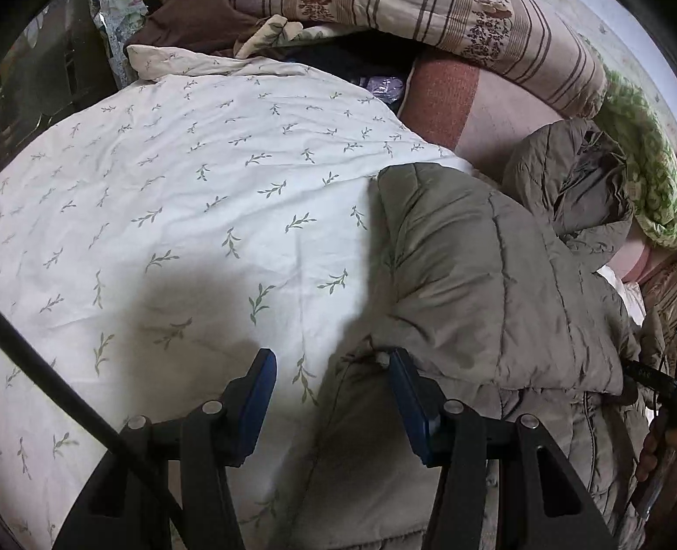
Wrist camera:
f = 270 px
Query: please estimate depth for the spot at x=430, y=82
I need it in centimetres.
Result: about 35.8 centimetres
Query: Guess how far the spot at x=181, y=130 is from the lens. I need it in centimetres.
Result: about 24.6 centimetres
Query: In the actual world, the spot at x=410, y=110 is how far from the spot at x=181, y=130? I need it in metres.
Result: about 0.373 metres
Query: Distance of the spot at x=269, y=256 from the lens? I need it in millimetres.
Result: about 176 millimetres
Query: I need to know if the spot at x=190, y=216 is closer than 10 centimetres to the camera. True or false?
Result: false
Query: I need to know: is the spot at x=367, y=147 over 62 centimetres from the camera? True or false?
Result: false
